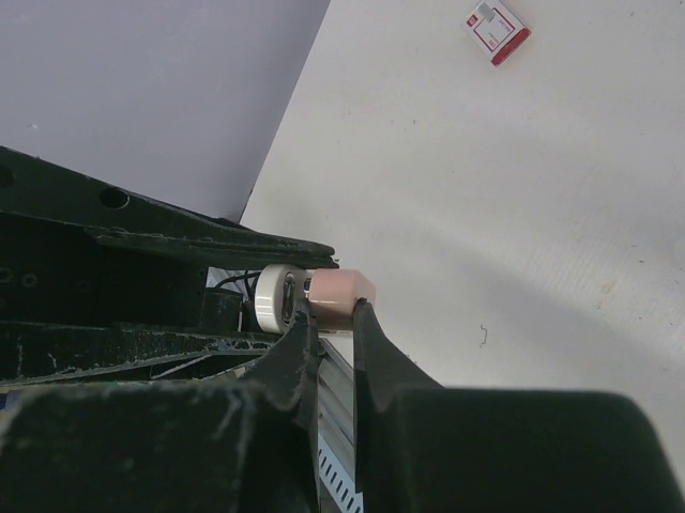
Q: does the camera sit more than 30 in from the spot at (549,75)
True or false?
A: False
Q: What is the depth value of the spot at (328,201)? (in inches)
A: Roughly 21.8 in from the viewpoint.
Q: How far from the camera would you say the red-and-white staple box at (495,28) is? (in inches)
A: I'd say 15.4 in.
Q: Distance of the single loose staple at (484,337) from the lens? (in inches)
A: 14.1 in, roughly.
Q: Please compare the spot at (603,296) and the spot at (275,467) and say which is nearer to the camera.
A: The spot at (275,467) is in front.
Q: Please report the distance between the lens and the spot at (200,195). (in inches)
A: About 30.1 in.
